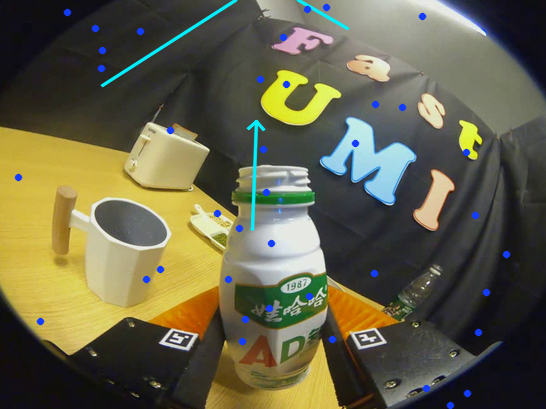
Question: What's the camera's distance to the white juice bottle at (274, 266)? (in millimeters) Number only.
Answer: 80

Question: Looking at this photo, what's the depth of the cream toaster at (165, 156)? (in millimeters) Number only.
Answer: 523

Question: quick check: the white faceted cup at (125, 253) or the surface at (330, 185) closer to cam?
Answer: white faceted cup at (125, 253)

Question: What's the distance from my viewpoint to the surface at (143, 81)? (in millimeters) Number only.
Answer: 693

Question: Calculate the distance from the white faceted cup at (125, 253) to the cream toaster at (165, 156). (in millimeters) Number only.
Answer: 470

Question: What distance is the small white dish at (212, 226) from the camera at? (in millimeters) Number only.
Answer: 513

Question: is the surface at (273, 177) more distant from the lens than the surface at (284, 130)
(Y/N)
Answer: N

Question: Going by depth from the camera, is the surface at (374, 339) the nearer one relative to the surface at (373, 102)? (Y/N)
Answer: Y

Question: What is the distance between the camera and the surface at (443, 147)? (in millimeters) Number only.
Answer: 657

